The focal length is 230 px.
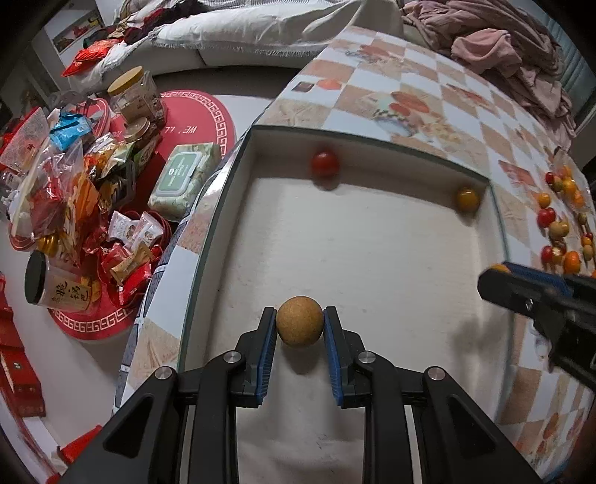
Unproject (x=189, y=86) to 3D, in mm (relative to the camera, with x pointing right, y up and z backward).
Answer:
(-705, 1068, -1044)

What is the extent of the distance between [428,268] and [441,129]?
0.181 meters

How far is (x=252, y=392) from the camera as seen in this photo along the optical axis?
0.214ft

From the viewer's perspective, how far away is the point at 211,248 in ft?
0.411

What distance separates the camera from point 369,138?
0.485 feet

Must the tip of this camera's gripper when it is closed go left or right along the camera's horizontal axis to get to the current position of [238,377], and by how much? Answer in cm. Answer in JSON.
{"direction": "left", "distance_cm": 2.2}

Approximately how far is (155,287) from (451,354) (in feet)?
0.751

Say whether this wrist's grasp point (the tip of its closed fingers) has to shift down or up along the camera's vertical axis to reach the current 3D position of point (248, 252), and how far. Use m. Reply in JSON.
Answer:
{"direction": "up", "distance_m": 0.036}

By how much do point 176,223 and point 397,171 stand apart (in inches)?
13.51

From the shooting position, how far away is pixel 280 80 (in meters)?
1.004

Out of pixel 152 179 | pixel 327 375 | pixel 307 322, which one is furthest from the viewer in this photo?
pixel 152 179

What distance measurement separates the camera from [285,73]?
1.024m

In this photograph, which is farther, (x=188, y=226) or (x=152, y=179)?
(x=152, y=179)

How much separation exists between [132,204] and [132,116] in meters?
0.276

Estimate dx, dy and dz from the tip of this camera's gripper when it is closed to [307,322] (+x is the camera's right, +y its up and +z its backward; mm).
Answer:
(3, 2, 25)

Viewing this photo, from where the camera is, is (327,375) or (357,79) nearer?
(327,375)

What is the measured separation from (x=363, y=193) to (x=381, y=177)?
0.025m

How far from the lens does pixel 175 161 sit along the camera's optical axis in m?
0.349

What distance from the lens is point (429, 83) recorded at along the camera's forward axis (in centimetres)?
23.8

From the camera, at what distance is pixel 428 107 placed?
8.45 inches

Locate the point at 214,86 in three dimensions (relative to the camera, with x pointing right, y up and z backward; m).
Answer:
(-0.509, 0.990, -1.022)

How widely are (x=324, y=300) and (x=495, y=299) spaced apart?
0.345 feet

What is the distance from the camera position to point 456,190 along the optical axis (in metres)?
0.163

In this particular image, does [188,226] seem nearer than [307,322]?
No

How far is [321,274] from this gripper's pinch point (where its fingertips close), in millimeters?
31

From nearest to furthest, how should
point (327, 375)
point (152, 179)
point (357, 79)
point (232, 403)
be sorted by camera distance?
point (232, 403), point (327, 375), point (357, 79), point (152, 179)

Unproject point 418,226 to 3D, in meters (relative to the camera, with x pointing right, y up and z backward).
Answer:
(0.091, 0.021, -0.160)
